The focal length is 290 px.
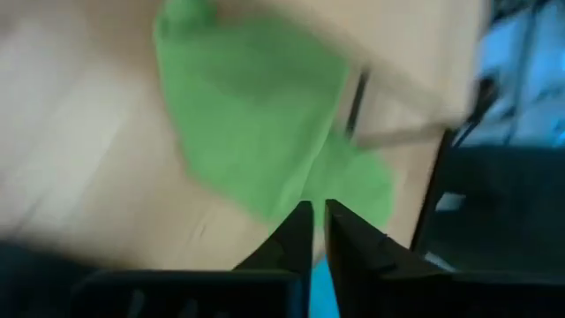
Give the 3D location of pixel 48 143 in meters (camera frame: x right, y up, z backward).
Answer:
(-0.175, 0.014, -0.209)

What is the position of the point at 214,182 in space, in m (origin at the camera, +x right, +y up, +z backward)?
(-0.065, -0.019, -0.262)

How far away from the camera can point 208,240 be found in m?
0.264

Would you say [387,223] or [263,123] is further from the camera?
[387,223]

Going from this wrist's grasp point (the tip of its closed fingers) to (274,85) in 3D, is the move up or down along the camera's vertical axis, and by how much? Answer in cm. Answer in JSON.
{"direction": "up", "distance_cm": 9.4}

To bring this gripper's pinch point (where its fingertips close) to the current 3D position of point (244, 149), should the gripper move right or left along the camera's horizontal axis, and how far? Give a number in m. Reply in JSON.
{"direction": "left", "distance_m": 0.048}

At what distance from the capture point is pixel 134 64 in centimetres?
23.9

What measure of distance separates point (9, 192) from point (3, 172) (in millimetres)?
14

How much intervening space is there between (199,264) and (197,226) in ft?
0.113

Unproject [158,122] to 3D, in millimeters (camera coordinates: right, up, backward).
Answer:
(-110, 35, -248)

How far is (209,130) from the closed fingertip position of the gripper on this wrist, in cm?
17.5

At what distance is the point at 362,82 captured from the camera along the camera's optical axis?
0.348m

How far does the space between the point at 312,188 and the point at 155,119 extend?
165 mm

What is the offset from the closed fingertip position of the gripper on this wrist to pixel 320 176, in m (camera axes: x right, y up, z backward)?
(0.028, 0.004, -0.198)

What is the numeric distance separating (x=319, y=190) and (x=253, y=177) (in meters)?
0.076

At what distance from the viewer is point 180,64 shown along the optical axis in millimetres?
248

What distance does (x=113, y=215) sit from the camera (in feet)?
0.750

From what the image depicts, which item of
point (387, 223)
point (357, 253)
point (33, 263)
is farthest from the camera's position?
point (387, 223)

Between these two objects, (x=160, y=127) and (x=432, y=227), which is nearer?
(x=160, y=127)

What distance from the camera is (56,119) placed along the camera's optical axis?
0.694 feet

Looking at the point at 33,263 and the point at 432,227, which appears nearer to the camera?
the point at 33,263

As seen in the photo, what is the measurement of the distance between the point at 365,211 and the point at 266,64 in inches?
7.89

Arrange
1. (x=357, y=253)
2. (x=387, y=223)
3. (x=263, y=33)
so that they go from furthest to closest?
1. (x=387, y=223)
2. (x=263, y=33)
3. (x=357, y=253)

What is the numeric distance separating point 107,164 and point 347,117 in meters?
0.245

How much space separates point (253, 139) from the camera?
0.893 ft

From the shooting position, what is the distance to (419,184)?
0.389 m

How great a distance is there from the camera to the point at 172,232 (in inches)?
9.83
